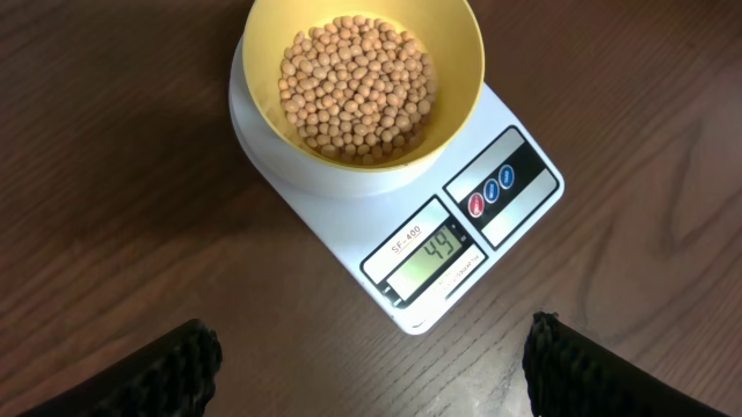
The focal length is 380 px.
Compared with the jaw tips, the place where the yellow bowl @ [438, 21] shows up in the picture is higher.
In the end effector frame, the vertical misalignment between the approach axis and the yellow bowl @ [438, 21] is 75 mm up.
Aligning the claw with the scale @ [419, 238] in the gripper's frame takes 29 mm right and 50 mm down.
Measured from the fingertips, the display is 155 mm away.
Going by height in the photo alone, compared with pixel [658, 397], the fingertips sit higher.
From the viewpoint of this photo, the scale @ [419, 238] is 241 mm away.
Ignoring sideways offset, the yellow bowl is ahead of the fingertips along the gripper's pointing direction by 164 mm.
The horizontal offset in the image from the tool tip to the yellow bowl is 37 mm right.
